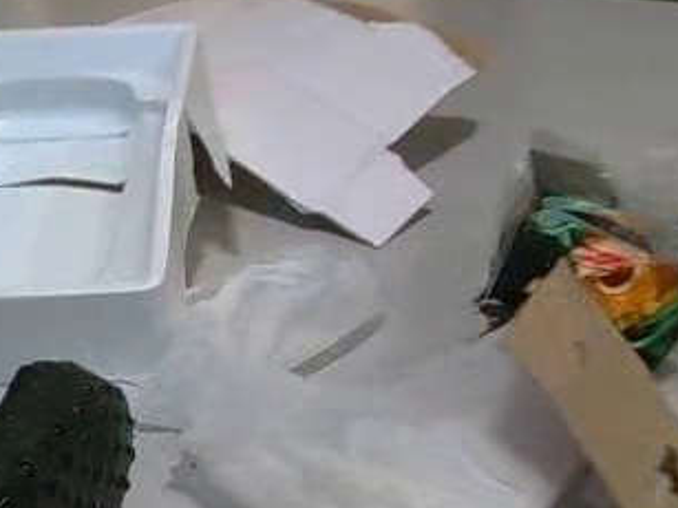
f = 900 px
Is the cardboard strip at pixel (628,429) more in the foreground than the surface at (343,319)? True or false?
true
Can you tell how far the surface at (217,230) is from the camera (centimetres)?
roughly 30.1 centimetres
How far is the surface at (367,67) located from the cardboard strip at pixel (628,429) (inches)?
roughly 9.2 inches
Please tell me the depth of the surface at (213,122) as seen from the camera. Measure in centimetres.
roughly 31.7 centimetres
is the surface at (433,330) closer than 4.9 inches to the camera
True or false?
false
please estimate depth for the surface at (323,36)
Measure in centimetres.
roughly 39.0 centimetres
